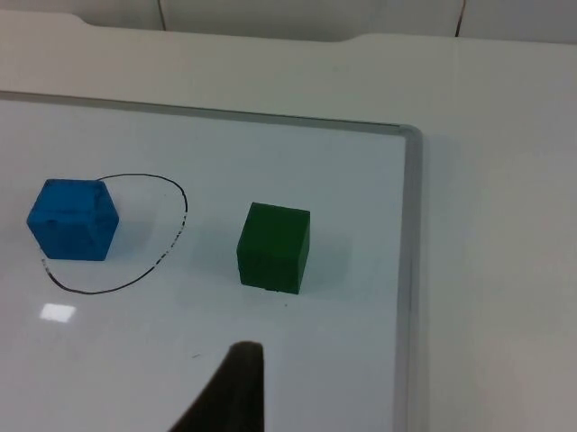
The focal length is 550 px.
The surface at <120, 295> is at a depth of 44 cm.
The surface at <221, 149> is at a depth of 56 cm.
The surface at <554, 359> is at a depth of 40 cm.
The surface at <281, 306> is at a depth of 43 cm.
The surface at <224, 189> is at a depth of 52 cm.
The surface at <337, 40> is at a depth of 75 cm.
